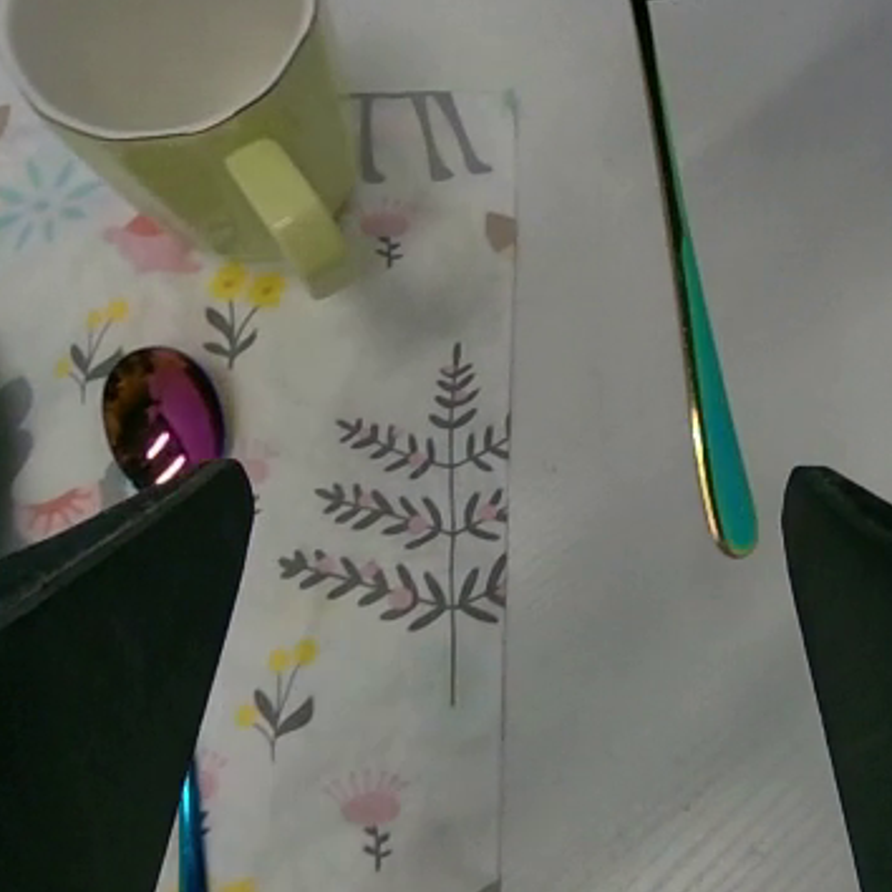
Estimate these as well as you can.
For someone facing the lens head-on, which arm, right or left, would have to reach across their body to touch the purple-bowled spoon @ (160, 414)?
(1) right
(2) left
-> (2)
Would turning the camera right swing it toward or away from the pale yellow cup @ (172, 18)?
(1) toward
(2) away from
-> (2)
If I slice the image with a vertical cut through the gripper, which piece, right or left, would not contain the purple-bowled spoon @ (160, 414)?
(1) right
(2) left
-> (1)
